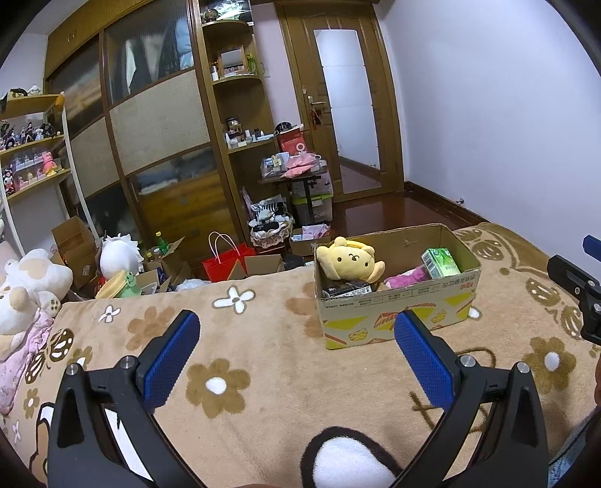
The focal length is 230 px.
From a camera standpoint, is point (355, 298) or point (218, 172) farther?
point (218, 172)

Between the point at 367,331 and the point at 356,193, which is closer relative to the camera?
the point at 367,331

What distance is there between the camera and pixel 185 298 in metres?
0.507

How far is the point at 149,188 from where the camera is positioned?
128.5 centimetres

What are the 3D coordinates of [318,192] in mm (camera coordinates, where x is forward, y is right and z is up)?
(1585, 146, 369)

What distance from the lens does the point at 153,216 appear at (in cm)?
136.3

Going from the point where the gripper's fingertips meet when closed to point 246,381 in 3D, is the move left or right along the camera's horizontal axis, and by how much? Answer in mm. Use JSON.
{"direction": "left", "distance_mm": 75}

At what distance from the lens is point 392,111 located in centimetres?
174.0

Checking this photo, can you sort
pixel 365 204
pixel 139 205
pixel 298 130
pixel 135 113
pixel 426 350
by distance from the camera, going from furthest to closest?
1. pixel 365 204
2. pixel 298 130
3. pixel 139 205
4. pixel 135 113
5. pixel 426 350

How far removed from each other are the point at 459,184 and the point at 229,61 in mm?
1817

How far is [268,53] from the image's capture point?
1397 millimetres

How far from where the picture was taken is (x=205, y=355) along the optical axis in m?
0.349

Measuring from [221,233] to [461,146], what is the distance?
1.775 metres

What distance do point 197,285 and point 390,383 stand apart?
925mm

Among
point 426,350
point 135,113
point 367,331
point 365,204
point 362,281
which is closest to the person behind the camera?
point 426,350

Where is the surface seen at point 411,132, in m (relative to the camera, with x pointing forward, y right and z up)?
(1.749, 1.040, 1.027)

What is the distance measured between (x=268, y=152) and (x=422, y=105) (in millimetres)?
1334

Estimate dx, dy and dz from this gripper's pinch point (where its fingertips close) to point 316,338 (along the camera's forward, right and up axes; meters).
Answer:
(0.220, 0.031, -0.114)

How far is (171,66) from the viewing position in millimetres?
910

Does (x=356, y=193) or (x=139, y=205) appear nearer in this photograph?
(x=139, y=205)

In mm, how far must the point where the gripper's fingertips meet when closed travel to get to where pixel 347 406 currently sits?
210

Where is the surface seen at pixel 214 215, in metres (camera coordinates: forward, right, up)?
(1.425, -0.538, 0.192)

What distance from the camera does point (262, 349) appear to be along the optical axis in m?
0.349

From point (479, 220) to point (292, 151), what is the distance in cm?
145.1

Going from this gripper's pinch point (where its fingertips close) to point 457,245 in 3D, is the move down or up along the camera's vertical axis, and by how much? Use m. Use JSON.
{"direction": "up", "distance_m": 0.035}

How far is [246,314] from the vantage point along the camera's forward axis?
431 mm

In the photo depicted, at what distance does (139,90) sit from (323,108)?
1415 millimetres
